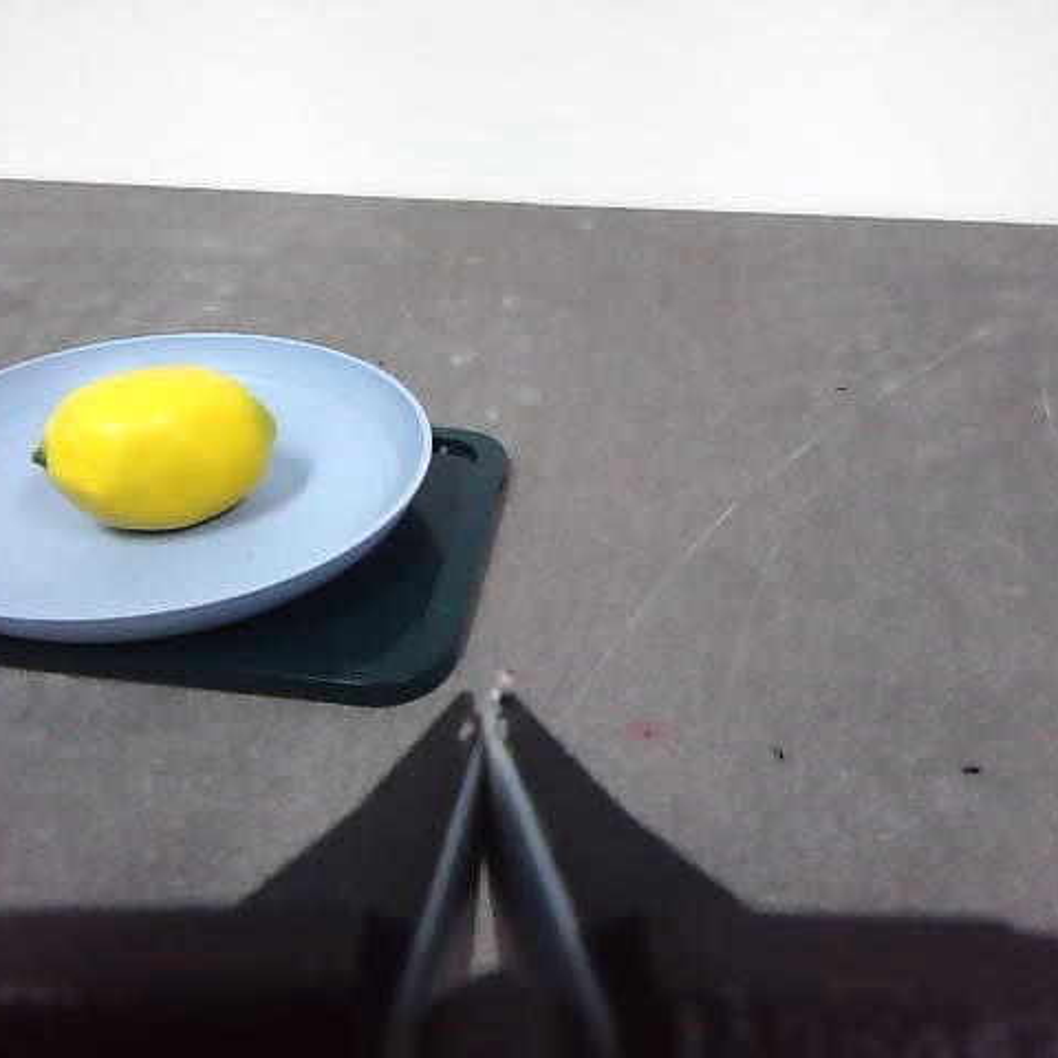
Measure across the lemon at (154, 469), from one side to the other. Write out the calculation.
Actual span ≈ 5.8 cm
Opposite edges: (154, 366), (154, 530)
Apparent span = 530 - 366 = 164 px
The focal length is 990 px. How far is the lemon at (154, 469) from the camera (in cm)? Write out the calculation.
Distance = focal length × actual span / apparent span = 990 × 5.8 / 164 = 35.0 cm
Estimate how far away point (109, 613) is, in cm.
28.4
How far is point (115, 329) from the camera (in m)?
0.536
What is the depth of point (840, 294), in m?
0.585
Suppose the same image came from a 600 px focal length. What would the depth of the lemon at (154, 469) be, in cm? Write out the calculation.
Distance = focal length × actual span / apparent span = 600 × 5.8 / 164 = 21.2 cm
